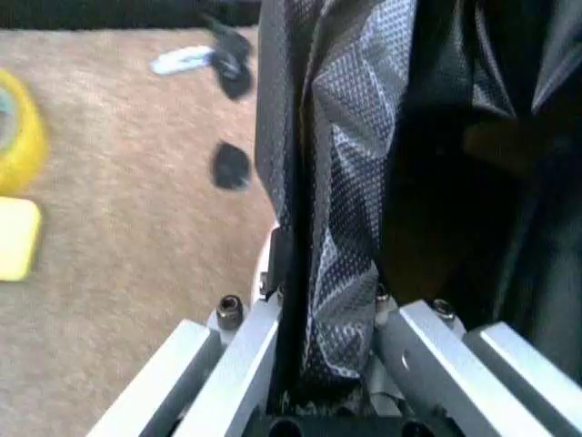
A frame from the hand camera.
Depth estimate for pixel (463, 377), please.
6.8 centimeters
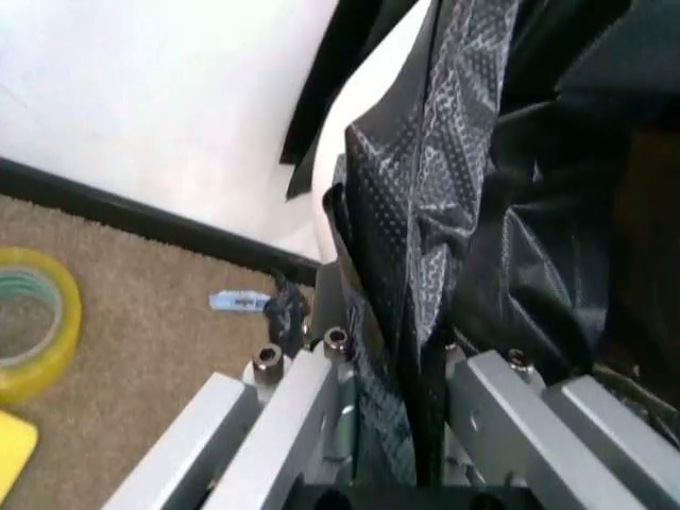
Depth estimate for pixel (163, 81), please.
35.8 centimeters
